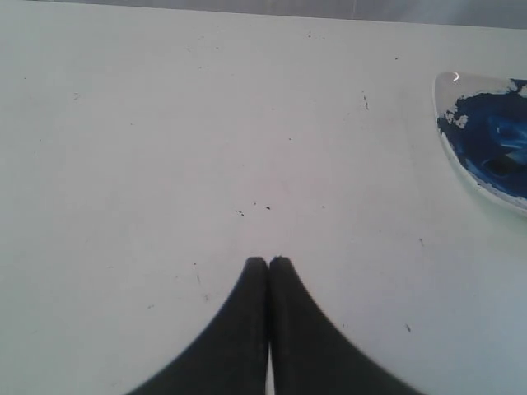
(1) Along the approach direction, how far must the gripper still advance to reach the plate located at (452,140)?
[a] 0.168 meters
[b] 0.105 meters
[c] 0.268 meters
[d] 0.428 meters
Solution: [c] 0.268 meters
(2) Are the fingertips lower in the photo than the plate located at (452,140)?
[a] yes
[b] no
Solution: [a] yes
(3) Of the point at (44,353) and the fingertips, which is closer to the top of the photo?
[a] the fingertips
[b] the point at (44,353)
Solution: [a] the fingertips
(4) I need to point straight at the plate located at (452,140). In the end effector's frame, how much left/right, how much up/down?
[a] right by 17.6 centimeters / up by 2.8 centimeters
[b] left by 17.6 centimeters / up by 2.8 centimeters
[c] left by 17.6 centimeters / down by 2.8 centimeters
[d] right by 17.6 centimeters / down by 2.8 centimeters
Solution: [d] right by 17.6 centimeters / down by 2.8 centimeters
